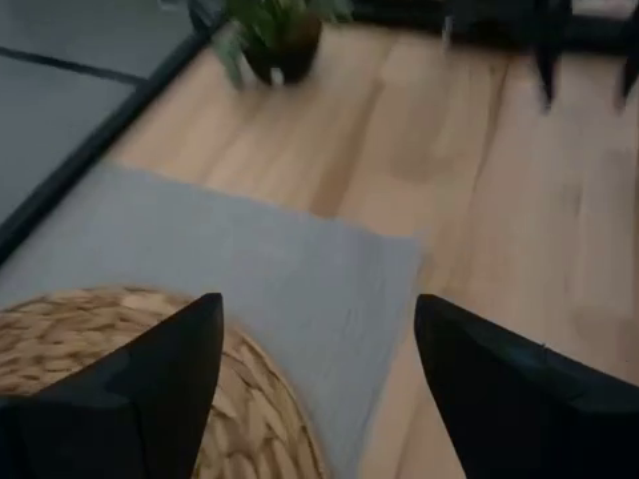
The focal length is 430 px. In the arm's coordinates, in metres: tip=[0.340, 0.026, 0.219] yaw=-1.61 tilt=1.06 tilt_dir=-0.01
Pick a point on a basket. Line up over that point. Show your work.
Basket: pixel (11, 353)
Spot straight below the gripper: below the image
Error right in the image ≈ -0.242 m
Error up in the image ≈ 0.096 m
Image right, in the arm's axes = (cos(yaw), sin(yaw)) = (cos(-1.61), sin(-1.61)) = (-0.039, -0.999)
Image up, in the arm's axes = (-sin(yaw), cos(yaw)) = (0.999, -0.039)
Move = error right × image right + error up × image up = -0.242 × (-0.039, -0.999) + 0.096 × (0.999, -0.039) = (0.105, 0.238) m
Target = tip + move = (0.340, 0.026) + (0.105, 0.238) = (0.445, 0.264) m
Distance to move = √(0.105² + 0.238²) = 0.260 m
Lined up already (within 0.02 m)? 0.260 ≥ 0.02, so no
